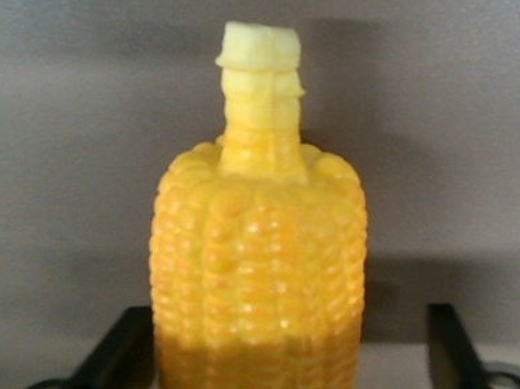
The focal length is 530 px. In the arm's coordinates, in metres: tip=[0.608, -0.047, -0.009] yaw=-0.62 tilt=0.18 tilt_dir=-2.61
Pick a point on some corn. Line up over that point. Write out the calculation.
Corn: pixel (258, 246)
Spot straight below the gripper: (291, 317)
Gap right in the picture ≈ 0.000 m
Gap up in the picture ≈ 0.049 m
Picture right, in the arm's axes = (cos(yaw), sin(yaw)) = (cos(-0.62), sin(-0.62)) = (0.814, -0.581)
Picture up, in the arm's axes = (-sin(yaw), cos(yaw)) = (0.581, 0.814)
Move = gap right * picture right + gap up * picture up = 0.000 * (0.814, -0.581) + 0.049 * (0.581, 0.814) = (0.028, 0.040) m
Goal = tip + move = (0.608, -0.047) + (0.028, 0.040) = (0.636, -0.007) m
Length of the move = sqrt(0.028^2 + 0.040^2) = 0.049 m
Lined up to begin with (within 0.02 m)? 0.049 >= 0.02, so no
